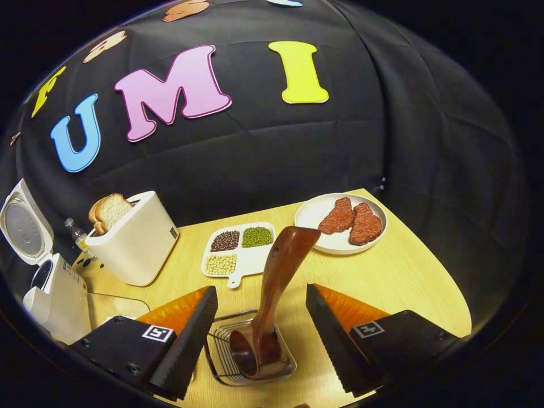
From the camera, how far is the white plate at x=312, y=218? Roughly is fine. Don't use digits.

forty-two centimetres

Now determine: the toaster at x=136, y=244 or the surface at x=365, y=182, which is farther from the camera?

the surface at x=365, y=182

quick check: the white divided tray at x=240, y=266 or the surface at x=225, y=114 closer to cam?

the white divided tray at x=240, y=266

